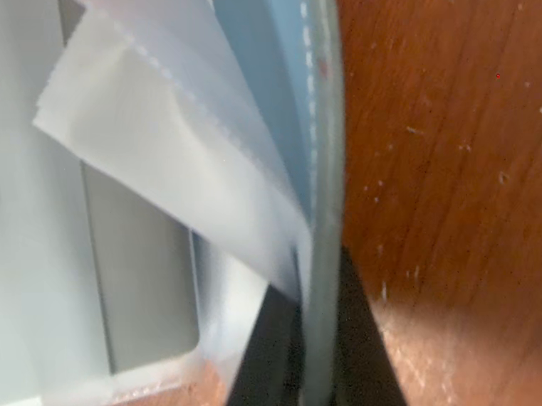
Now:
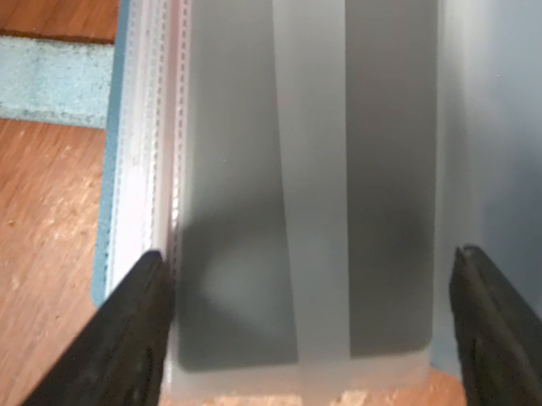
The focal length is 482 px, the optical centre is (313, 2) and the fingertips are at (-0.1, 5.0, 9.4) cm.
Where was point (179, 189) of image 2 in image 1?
out of view
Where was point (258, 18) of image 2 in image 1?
out of view
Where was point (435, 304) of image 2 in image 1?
[198, 303]
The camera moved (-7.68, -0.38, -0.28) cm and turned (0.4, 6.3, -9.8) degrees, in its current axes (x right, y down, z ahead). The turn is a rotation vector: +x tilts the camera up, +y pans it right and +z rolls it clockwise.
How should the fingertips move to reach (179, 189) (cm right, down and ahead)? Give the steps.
Same point in image 1: out of view, so can't triangulate
Depth: about 9.5 cm
Right of the camera: about -2.6 cm
Down from the camera: about 3.5 cm
From the fingertips = (right, down, depth) - fingertips = (-2.6, 3.5, 9.5) - (-0.1, 5.0, 9.4) = (-2.5, -1.5, 0.1) cm
Would closing now pinch that exact spot? maybe
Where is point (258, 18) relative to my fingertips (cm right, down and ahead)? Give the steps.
Same point in image 1: out of view, so can't triangulate
Depth: about 9.9 cm
Right of the camera = (x - centre x) * depth / focal length = (258 - 313) * 9.9 / 482 = -1.1 cm
Down from the camera = (y - centre y) * depth / focal length = (18 - 2) * 9.9 / 482 = 0.3 cm
From the fingertips = (right, down, depth) - fingertips = (-1.1, 0.3, 9.9) - (-0.1, 5.0, 9.4) = (-1.0, -4.7, 0.5) cm
Would closing now pinch that exact spot? no
